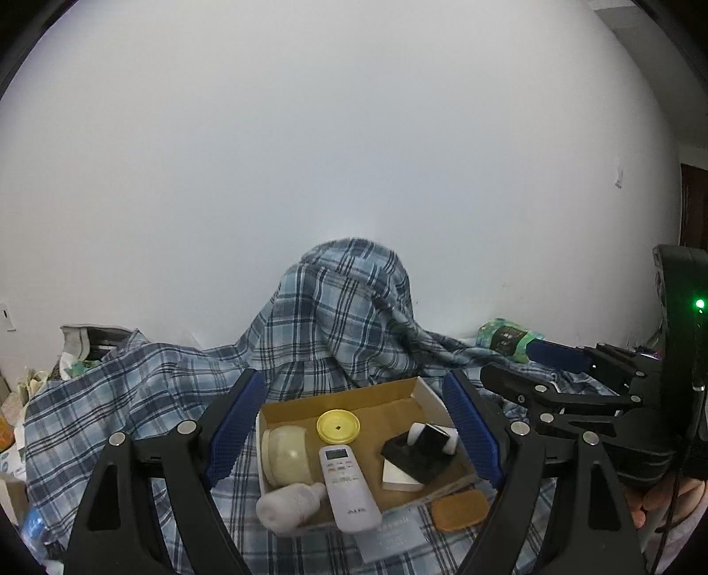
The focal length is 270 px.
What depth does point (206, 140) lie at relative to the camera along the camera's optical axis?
1.103 ft

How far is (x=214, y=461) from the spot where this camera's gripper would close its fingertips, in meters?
0.080

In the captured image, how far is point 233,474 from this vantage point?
0.250m

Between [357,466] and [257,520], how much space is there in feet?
0.429

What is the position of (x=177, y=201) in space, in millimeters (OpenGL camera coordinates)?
(-290, 161, -358)

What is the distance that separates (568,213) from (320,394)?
80.5cm

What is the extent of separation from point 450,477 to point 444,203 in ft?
1.509

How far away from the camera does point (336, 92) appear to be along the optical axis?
1.181ft

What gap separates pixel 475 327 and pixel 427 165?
391mm

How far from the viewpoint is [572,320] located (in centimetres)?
76.2

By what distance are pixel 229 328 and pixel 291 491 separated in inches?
13.18

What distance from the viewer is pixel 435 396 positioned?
35.1 cm

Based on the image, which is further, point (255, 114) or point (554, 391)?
point (255, 114)

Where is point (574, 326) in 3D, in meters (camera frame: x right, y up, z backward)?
(0.831, -0.106, -0.777)

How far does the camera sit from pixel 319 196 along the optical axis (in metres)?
0.423

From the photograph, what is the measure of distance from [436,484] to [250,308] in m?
0.399

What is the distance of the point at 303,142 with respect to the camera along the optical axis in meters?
0.383

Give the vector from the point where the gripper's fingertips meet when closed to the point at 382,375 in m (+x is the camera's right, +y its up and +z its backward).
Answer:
(0.042, -0.078, -0.258)

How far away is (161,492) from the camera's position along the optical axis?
0.658 ft

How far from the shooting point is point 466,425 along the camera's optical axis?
89 millimetres

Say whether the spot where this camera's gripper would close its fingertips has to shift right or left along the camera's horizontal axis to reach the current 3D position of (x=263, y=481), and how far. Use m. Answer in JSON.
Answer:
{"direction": "left", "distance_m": 0.092}

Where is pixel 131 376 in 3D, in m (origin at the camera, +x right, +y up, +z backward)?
(-0.318, -0.111, -0.280)

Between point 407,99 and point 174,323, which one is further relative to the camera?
point 174,323

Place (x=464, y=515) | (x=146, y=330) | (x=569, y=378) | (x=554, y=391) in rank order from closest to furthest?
(x=554, y=391) < (x=464, y=515) < (x=569, y=378) < (x=146, y=330)

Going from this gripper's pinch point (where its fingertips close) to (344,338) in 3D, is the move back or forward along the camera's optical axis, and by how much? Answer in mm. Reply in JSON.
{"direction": "forward", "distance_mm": 205}

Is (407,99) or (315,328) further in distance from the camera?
(407,99)

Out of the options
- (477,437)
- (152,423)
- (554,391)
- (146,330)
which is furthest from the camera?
(146,330)
